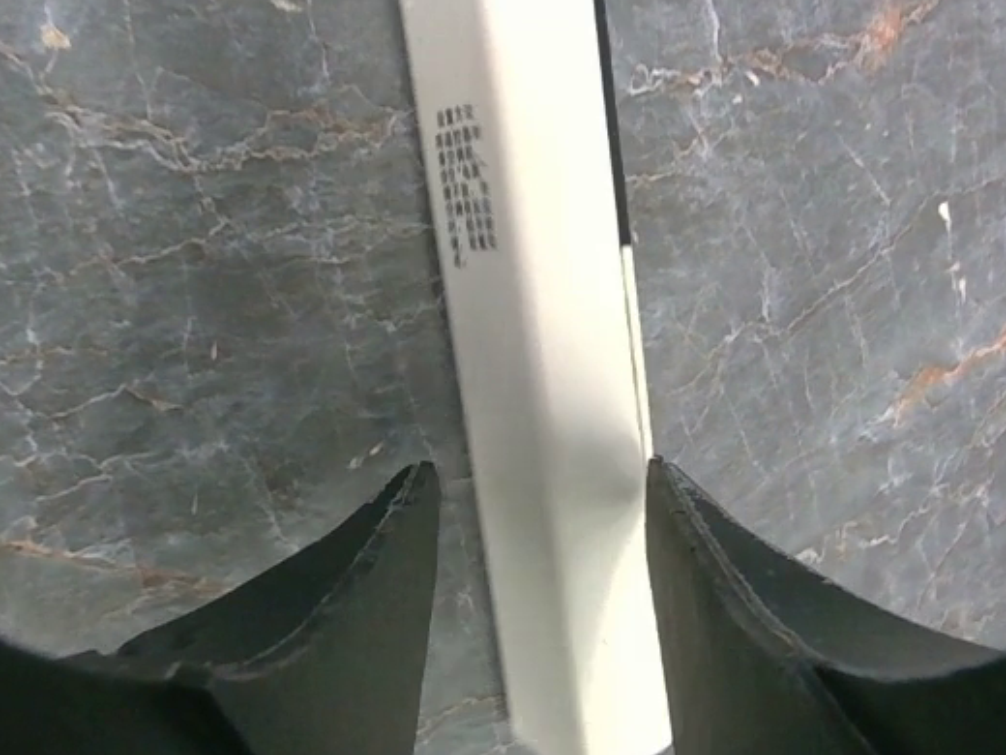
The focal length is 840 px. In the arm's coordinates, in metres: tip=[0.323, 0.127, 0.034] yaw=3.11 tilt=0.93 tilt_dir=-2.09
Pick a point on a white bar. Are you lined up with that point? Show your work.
White bar: at (500, 4)
Where the gripper would land if lowered straight down: (541, 481)
Offset right in the picture ≈ -0.013 m
Offset up in the picture ≈ 0.077 m
Picture right, in the arm's axes = (cos(yaw), sin(yaw)) = (cos(3.11), sin(3.11)) = (-1.000, 0.032)
Picture up, in the arm's axes = (-sin(yaw), cos(yaw)) = (-0.032, -1.000)
Move = offset right × picture right + offset up × picture up = -0.013 × (-1.000, 0.032) + 0.077 × (-0.032, -1.000) = (0.011, -0.077) m
New position = tip + move = (0.323, 0.127) + (0.011, -0.077) = (0.334, 0.050) m
Distance to move = √(0.011² + (-0.077)²) = 0.078 m
Lined up (within 0.02 m)? 0.078 ≥ 0.02, so no
